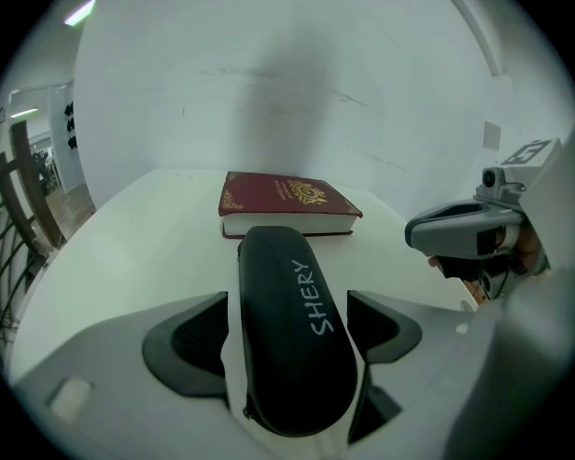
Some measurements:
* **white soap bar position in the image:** white soap bar not found
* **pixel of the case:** (288, 337)
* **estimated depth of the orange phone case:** not in view
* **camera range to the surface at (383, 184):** 20.3 inches
